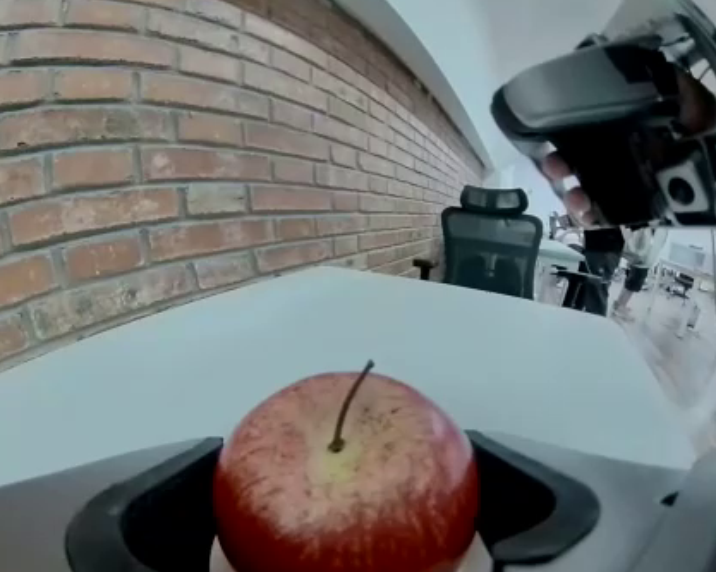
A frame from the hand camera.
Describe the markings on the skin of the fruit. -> Red with pale yellowish streaks and speckles
Report the depth value at point (x=222, y=201). A rough figure will do. -> 39 centimetres.
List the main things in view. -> An apple, gripper jaws, a white table, a brick wall, an office chair, a dark device held in a hand and people in the background are in view.
Give the depth of the apple at (x=345, y=490) relative to the camera. A rough figure will do. -> 6 centimetres.
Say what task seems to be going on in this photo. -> A gripper seems to be grasping a piece of fruit over a white table.
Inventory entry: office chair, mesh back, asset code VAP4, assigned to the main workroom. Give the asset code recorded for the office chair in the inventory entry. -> The asset code recorded for the office chair is VAP4.
